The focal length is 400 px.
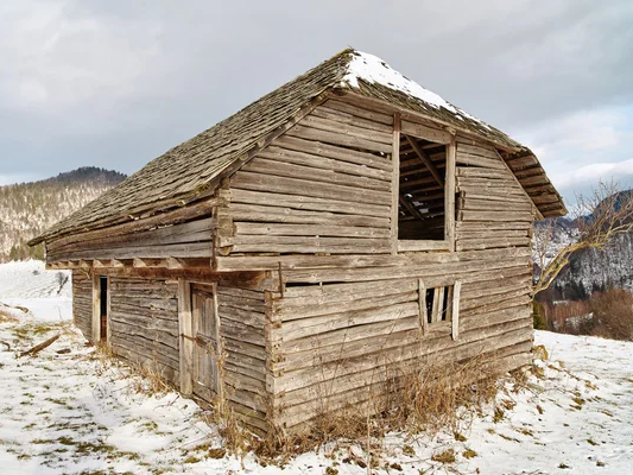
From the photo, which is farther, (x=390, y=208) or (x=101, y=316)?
(x=101, y=316)

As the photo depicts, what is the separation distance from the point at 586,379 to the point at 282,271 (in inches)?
367

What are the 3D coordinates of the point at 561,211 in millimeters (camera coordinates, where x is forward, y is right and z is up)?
(10231, 6075, 639)

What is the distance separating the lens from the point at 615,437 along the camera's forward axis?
7.14 m

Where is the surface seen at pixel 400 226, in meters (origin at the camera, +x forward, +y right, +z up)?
(11.90, 2.46, 0.34)

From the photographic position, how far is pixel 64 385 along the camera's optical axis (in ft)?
27.0

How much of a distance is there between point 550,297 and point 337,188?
3352 inches

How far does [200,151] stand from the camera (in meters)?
8.57

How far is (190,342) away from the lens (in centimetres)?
739

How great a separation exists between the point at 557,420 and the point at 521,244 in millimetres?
3898

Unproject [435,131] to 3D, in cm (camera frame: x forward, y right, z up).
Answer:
(771, 224, 202)

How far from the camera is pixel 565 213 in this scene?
10.3 meters

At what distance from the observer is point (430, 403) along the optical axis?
6568mm

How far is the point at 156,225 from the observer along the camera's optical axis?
22.4 ft

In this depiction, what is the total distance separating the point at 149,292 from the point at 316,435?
489 cm

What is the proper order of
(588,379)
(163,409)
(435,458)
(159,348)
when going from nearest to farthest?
1. (435,458)
2. (163,409)
3. (159,348)
4. (588,379)

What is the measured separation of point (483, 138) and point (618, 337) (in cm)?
3993

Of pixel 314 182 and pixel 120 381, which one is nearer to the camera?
pixel 314 182

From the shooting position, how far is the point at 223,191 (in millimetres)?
5138

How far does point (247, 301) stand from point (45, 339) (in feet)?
36.3

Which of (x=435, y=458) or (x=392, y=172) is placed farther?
(x=392, y=172)

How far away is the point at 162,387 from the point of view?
7.68m

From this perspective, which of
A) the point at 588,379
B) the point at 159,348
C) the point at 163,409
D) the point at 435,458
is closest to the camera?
the point at 435,458
